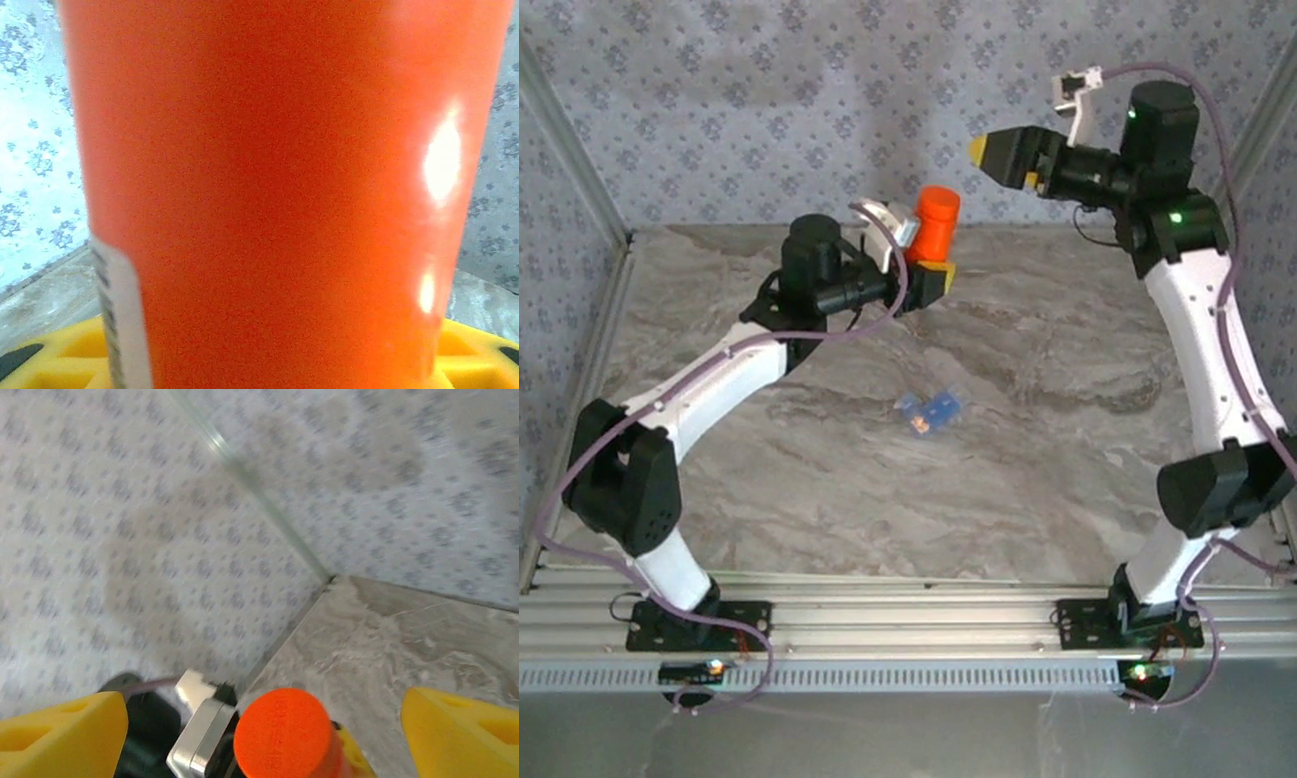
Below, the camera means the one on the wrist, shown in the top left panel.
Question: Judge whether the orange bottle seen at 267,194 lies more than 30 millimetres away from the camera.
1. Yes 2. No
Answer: 1

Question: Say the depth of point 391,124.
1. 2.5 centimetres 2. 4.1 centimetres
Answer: 2

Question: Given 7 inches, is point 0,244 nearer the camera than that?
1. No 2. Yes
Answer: 1

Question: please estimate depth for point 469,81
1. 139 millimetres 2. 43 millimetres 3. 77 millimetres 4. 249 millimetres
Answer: 2

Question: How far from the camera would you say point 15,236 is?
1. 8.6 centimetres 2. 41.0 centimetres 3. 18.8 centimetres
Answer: 2

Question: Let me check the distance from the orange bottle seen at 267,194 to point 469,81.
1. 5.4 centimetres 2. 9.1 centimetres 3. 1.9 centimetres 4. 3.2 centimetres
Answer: 4

